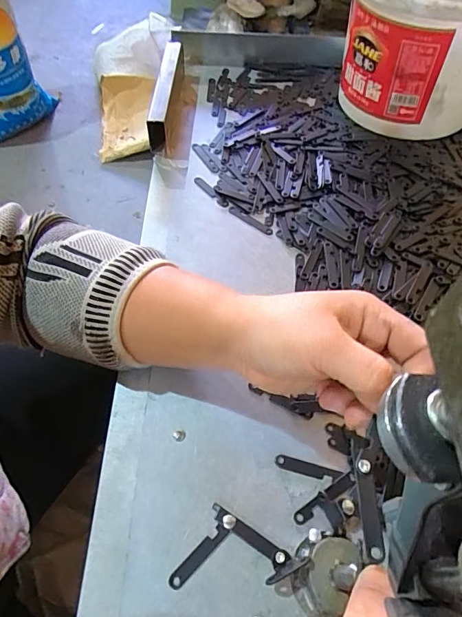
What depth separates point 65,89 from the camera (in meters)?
1.882

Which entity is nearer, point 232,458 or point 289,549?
point 289,549

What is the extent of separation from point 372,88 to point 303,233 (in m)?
0.193

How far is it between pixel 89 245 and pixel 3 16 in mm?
1569

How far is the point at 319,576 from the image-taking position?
0.248 meters

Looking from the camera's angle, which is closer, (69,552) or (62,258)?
(62,258)

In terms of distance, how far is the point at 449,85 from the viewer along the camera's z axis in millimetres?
430

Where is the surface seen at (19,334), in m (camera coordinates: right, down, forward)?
(-0.168, 0.021, 0.333)

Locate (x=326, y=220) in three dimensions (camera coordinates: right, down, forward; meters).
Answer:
(0.095, -0.087, 0.413)

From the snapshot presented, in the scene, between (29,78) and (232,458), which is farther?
(29,78)

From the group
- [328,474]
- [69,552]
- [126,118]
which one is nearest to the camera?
[328,474]

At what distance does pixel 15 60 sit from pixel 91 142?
0.358 m

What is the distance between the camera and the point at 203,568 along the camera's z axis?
255mm

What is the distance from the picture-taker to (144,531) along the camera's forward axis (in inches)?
10.44

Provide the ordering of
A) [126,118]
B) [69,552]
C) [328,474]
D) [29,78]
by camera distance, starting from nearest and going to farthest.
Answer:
1. [328,474]
2. [69,552]
3. [29,78]
4. [126,118]

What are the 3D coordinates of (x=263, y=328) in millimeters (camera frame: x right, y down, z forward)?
(18, 11, 228)

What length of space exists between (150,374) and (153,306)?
0.242ft

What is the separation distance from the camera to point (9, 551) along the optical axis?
360 mm

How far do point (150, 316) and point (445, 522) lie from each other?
19.2cm

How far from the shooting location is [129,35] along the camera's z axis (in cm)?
181.2

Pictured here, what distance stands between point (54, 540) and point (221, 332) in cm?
42.2

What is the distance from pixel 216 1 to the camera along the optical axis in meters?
2.202

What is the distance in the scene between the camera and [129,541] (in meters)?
0.262
